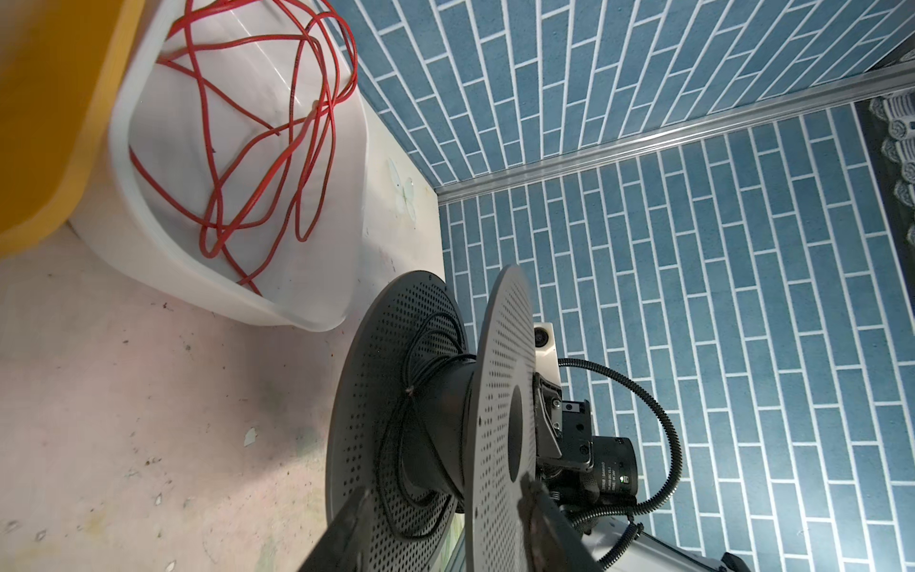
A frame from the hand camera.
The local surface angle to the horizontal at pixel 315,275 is 79 degrees.
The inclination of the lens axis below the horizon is 14 degrees.
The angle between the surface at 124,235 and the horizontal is 77 degrees.
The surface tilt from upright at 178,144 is 89 degrees.
